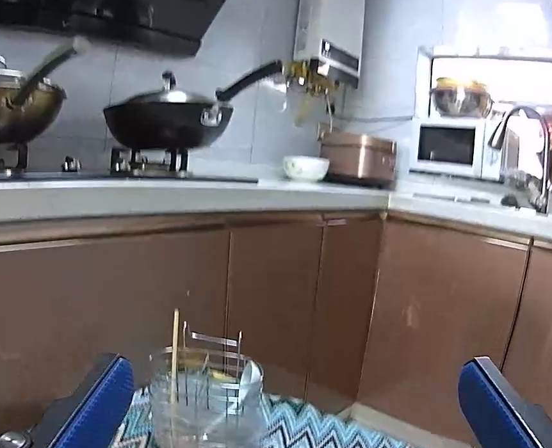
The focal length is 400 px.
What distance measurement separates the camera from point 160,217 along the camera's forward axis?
60.6cm

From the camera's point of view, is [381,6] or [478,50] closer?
[478,50]

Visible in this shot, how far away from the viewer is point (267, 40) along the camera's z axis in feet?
4.864

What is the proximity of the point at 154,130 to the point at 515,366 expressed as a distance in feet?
3.611

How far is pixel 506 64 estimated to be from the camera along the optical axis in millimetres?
1380

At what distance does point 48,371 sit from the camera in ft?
1.586

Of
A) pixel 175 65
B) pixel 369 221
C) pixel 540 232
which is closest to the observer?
pixel 540 232

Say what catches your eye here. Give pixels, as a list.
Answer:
- clear holder [206,411]

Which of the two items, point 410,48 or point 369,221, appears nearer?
point 369,221

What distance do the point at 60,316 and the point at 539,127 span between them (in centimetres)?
158.8

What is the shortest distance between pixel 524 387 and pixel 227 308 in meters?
0.840

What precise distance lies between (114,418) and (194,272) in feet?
1.918

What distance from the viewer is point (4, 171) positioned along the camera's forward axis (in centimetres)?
62.5

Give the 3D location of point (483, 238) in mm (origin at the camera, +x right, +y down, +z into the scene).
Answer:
(560, 34, 964)

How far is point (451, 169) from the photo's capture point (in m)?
1.523

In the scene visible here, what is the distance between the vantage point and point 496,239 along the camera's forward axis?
3.081 feet

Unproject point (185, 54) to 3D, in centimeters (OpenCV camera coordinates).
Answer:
(-29.3, -54.3, 116.3)

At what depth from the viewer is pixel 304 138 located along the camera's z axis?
5.656 feet
